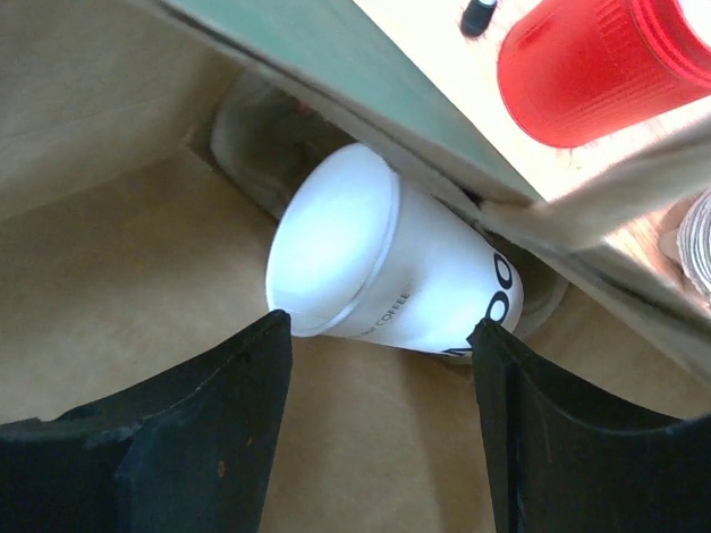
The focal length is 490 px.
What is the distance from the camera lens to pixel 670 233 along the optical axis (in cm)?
36.0

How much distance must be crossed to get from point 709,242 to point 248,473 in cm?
33.4

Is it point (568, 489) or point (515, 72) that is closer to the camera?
point (568, 489)

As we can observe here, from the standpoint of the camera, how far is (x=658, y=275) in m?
0.375

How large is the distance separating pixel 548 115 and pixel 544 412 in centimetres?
29.4

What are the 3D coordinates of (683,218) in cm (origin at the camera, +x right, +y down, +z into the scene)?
(24.7, -3.6, 34.3)

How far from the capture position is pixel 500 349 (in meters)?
0.107

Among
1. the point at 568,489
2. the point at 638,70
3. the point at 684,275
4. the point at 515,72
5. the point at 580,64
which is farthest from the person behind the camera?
the point at 684,275

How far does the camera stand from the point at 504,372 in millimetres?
99

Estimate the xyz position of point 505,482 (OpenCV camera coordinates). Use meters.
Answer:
(0.031, 0.045, 0.098)

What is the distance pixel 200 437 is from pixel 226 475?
0.67 inches

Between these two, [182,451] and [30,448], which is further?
[182,451]

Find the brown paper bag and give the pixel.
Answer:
(60, 255)

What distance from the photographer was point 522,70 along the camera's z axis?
1.050 feet

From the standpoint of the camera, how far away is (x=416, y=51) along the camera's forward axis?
0.337 meters

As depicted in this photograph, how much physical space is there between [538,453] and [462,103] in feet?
1.014

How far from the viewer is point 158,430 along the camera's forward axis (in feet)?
0.235

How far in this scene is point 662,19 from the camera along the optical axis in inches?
8.36
